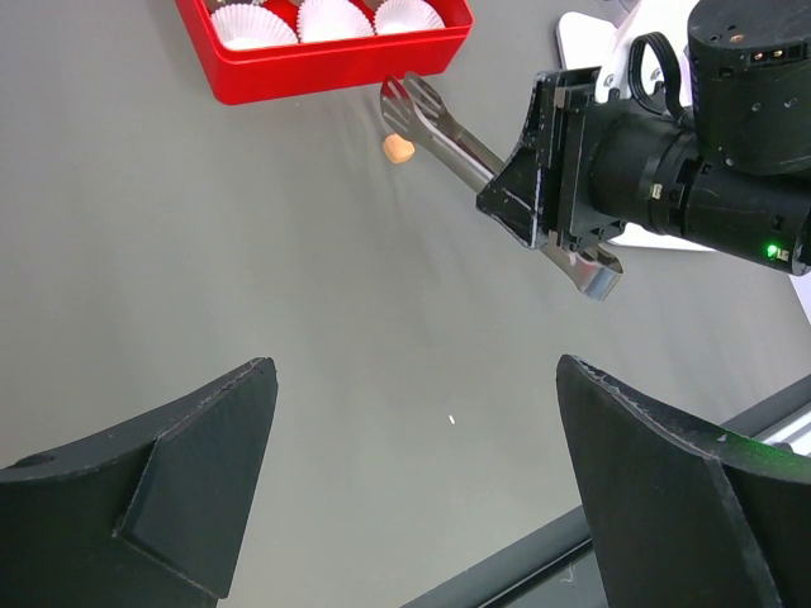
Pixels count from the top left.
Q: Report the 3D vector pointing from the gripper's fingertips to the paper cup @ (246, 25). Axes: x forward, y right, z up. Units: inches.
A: 11.1, -5.8, 10.4
